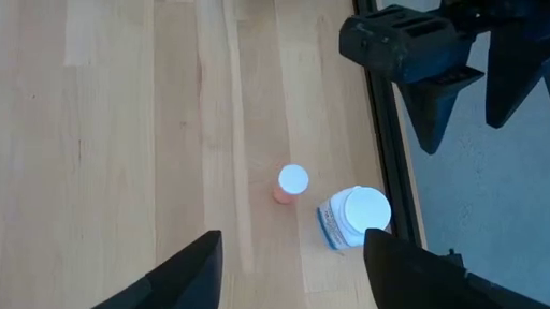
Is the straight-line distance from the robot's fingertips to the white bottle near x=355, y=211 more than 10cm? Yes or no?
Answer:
Yes.
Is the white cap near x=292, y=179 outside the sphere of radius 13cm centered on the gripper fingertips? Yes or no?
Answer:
Yes.
